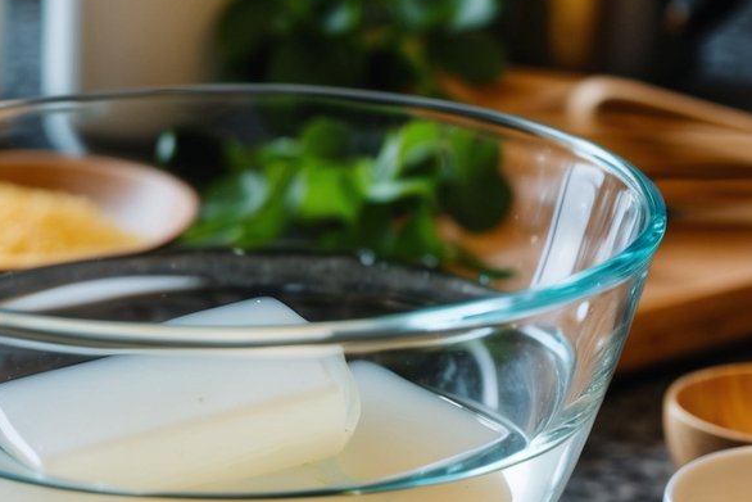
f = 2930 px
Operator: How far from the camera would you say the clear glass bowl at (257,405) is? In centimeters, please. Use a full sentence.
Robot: The distance between the lens and the clear glass bowl at (257,405) is 75.8 centimeters.
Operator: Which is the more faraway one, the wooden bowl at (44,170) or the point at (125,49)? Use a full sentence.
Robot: Of the two, the wooden bowl at (44,170) and the point at (125,49), the farther is the point at (125,49).
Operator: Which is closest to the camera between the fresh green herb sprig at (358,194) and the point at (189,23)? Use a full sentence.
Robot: When the fresh green herb sprig at (358,194) and the point at (189,23) are compared by distance to the camera, the closer is the fresh green herb sprig at (358,194).
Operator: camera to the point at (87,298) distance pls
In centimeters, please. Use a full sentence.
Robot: The point at (87,298) appears at a camera distance of 94.1 centimeters.
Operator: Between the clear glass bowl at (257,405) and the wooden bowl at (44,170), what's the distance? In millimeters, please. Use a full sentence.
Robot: As the crow flies, the clear glass bowl at (257,405) to the wooden bowl at (44,170) is 287 millimeters.
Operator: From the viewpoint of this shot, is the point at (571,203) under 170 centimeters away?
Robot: yes
